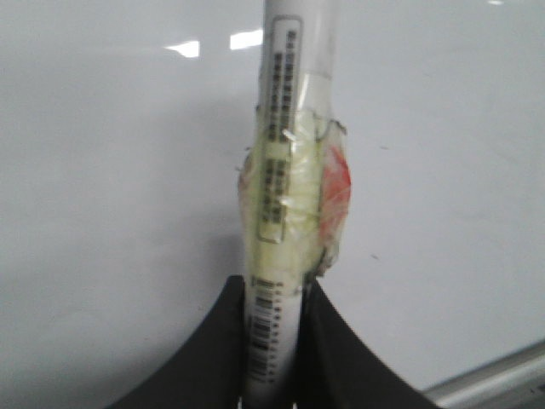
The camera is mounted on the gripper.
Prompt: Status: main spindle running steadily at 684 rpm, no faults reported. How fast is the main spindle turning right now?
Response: The main spindle is turning at 684 rpm.

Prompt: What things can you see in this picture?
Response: A white stick-like object with dark markings, a crumpled yellowish and red thing, dark gripper tips, and a pale surface with a metallic strip.

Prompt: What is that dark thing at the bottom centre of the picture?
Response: The gripper's fingers

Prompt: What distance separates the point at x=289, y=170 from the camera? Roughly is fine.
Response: Around 8 cm

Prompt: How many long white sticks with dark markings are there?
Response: Just one

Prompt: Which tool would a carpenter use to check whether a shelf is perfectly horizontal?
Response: A spirit level

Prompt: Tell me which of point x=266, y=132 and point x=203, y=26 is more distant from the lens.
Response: Point x=203, y=26

